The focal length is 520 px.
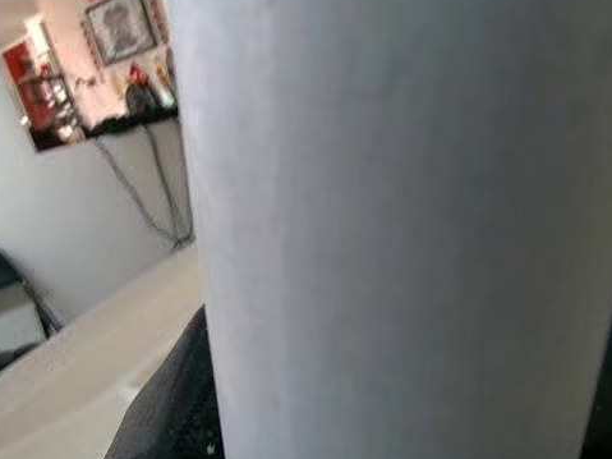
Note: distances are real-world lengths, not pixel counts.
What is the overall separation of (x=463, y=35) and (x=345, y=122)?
0.011 meters

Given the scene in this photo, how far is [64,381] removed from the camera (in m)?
0.361

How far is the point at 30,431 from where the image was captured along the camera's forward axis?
322mm

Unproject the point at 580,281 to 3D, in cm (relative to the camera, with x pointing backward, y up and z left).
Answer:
(-4.9, -0.5, -2.7)

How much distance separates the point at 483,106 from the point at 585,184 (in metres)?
0.013

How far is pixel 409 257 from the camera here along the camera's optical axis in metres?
0.046

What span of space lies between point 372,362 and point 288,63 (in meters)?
0.029

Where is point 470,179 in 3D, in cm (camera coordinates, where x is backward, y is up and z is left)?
(-4.3, 0.4, -1.4)

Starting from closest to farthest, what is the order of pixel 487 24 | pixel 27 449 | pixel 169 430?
1. pixel 487 24
2. pixel 169 430
3. pixel 27 449

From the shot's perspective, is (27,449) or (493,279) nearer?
(493,279)

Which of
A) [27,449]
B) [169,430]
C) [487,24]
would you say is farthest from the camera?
[27,449]

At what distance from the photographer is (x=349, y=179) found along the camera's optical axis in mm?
44

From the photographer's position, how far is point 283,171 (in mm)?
46

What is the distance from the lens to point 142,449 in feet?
0.194

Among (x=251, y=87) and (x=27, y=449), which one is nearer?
(x=251, y=87)

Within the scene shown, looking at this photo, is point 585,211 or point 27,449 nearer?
point 585,211

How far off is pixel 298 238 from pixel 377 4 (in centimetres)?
2.1

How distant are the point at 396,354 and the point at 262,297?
0.014 meters

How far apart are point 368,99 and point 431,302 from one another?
1.9 centimetres

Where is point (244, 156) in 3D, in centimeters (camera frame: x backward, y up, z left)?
(-4.8, 0.7, 0.6)

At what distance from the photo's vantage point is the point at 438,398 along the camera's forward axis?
2.03 inches

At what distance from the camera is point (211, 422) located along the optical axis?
0.208ft

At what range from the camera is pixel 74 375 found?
0.367m
